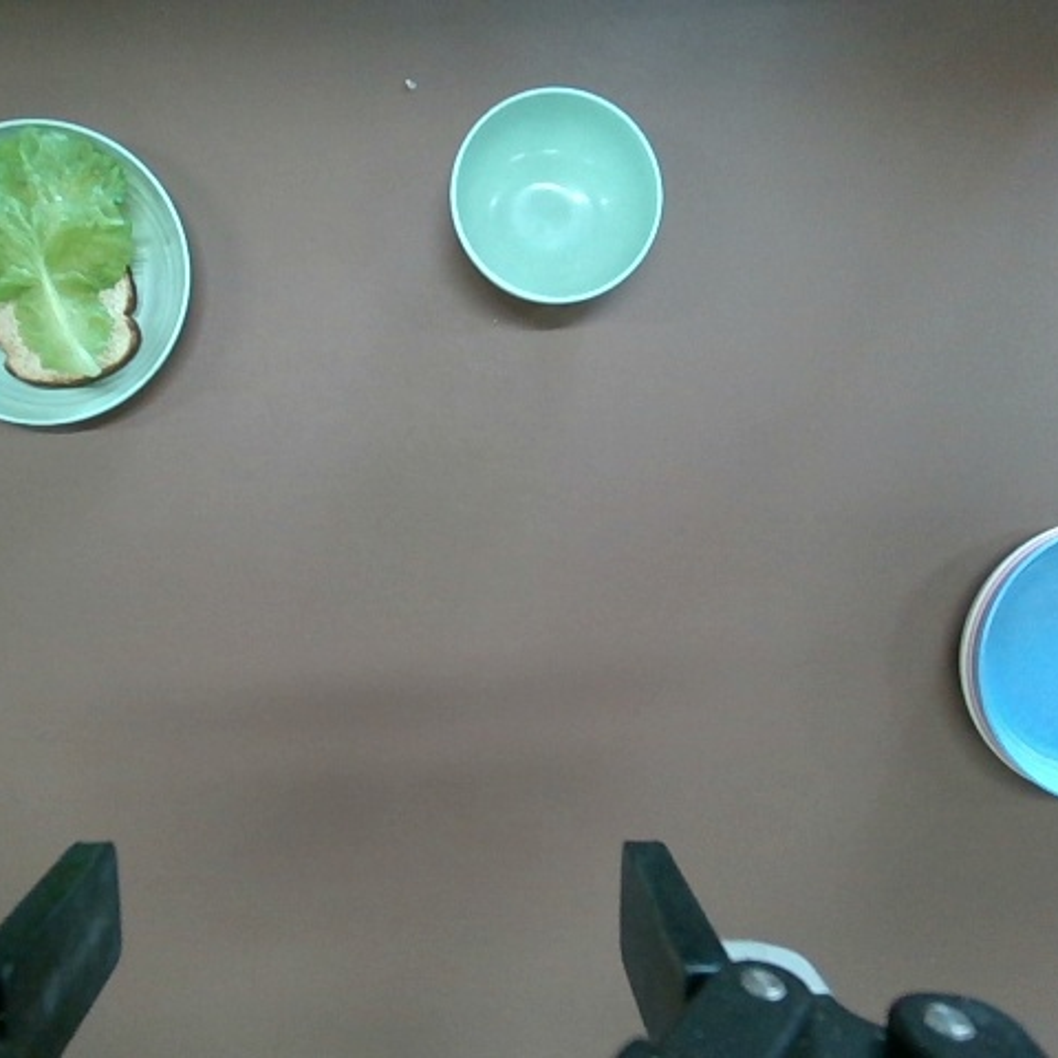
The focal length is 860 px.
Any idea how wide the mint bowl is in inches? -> 5 in.
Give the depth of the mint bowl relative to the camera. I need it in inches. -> 22 in.
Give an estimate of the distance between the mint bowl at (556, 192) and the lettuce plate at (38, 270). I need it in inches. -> 14 in.
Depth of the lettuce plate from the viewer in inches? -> 22 in.
